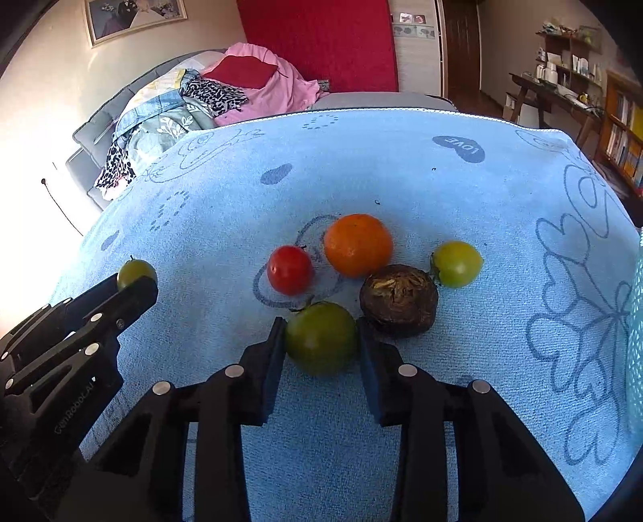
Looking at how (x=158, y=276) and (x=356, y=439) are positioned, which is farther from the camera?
(x=158, y=276)

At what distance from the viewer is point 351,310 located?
0.136 meters

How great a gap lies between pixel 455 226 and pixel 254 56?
2.000 meters

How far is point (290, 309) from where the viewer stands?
5.60 inches

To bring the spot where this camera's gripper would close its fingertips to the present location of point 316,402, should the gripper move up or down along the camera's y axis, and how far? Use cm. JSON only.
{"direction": "down", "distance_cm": 3.1}

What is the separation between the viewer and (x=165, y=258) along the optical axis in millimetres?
189

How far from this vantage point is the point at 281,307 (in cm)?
14.5

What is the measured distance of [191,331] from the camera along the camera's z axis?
0.467ft

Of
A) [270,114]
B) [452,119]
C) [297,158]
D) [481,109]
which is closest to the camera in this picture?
[297,158]

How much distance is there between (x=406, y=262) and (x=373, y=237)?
0.034 meters

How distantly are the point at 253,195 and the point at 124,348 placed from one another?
179 mm

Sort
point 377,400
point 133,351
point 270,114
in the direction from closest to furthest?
1. point 377,400
2. point 133,351
3. point 270,114

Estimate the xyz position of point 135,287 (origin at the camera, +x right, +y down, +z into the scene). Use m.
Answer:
(-0.100, 0.013, 0.108)

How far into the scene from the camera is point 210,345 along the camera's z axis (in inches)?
5.31

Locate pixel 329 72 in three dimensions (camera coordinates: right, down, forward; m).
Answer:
(0.128, -2.183, 2.197)

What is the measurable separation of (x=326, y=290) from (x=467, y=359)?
3.53 inches

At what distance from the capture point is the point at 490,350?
103 millimetres

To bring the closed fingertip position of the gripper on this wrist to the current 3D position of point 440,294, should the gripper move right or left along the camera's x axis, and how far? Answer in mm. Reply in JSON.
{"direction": "right", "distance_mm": 70}

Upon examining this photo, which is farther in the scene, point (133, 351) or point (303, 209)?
point (303, 209)

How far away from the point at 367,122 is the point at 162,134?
835 millimetres

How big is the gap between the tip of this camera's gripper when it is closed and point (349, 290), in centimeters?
3.0

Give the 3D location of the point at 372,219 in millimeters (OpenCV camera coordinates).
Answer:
(31, -25, 137)

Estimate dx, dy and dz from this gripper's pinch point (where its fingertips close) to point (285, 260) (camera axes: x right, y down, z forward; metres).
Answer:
(-0.020, -0.038, 0.007)

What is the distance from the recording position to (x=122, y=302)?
95 mm

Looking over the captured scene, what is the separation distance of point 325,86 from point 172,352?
3.001 meters

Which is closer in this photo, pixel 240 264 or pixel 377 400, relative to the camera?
pixel 377 400

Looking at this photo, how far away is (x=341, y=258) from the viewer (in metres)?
0.135
